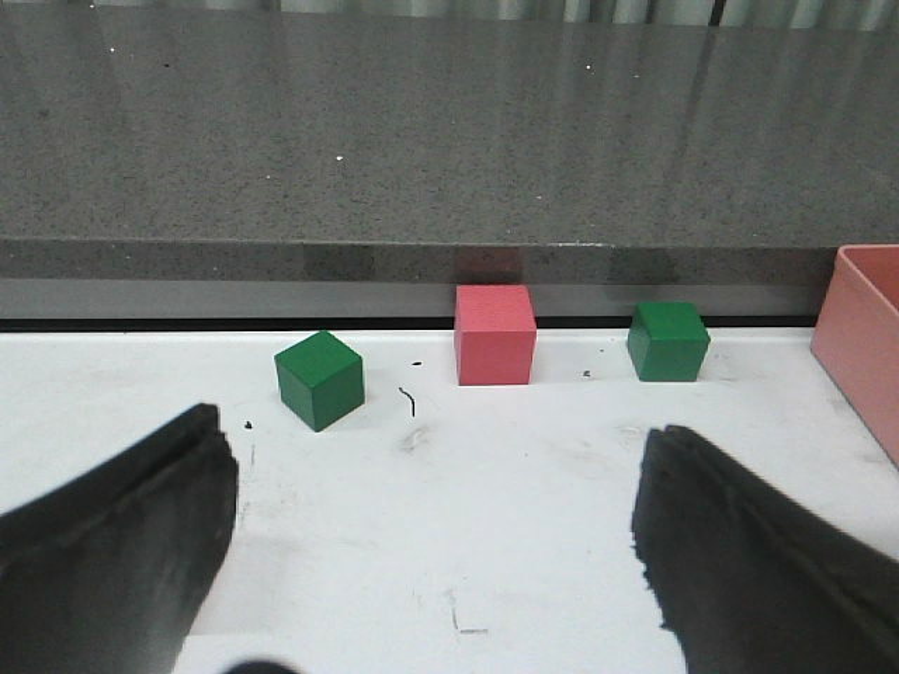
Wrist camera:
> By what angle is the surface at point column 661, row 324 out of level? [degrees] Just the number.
3
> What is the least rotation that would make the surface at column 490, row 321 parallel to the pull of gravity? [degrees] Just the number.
89
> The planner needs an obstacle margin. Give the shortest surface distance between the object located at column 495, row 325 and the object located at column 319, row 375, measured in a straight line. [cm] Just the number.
7.6
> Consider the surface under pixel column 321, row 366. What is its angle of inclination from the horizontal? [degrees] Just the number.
3
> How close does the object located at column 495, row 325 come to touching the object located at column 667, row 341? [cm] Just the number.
9.1
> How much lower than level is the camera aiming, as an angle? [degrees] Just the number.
41
